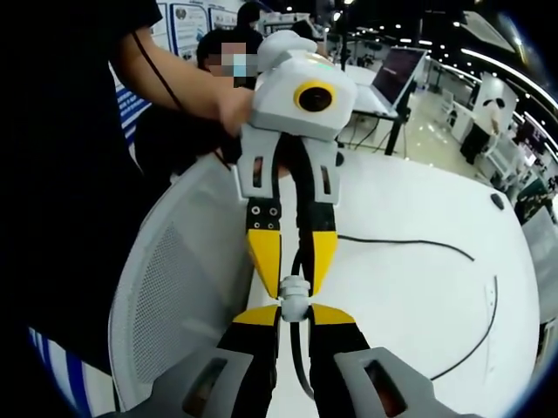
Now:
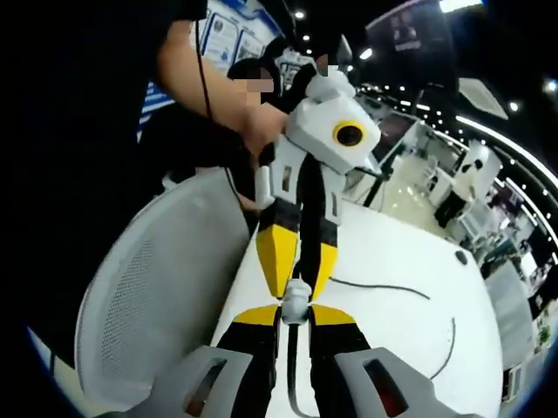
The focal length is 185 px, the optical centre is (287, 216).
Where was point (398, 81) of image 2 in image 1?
[392, 19]
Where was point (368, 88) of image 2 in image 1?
[363, 31]
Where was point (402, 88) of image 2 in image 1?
[398, 26]
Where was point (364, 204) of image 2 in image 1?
[387, 149]
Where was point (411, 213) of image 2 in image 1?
[437, 151]
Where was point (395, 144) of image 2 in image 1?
[406, 81]
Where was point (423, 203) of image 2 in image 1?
[447, 139]
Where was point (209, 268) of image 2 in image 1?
[223, 259]
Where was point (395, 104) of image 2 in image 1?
[395, 42]
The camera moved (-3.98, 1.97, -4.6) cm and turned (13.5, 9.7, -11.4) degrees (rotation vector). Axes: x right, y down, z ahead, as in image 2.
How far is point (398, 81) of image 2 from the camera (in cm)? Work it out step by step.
Same point in image 1: (392, 19)
Lens distortion: too large to triangulate
Depth ~ 324.7 cm
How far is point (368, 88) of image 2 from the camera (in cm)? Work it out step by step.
Same point in image 1: (363, 31)
Lens distortion: too large to triangulate
Depth ~ 380.8 cm
